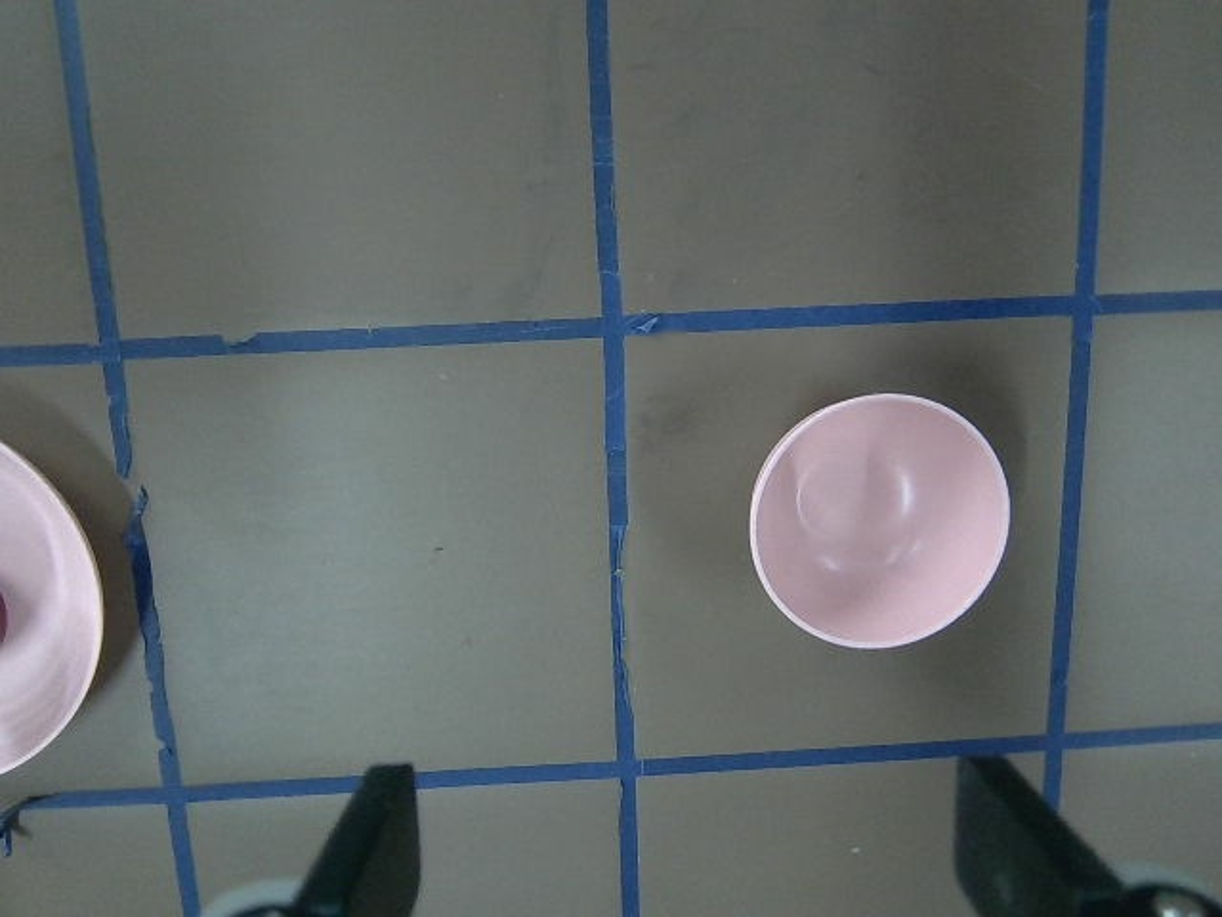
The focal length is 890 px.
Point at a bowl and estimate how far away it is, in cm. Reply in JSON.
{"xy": [881, 501], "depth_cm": 45.2}
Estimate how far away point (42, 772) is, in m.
0.47
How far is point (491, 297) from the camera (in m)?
0.43
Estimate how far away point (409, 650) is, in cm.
46.2
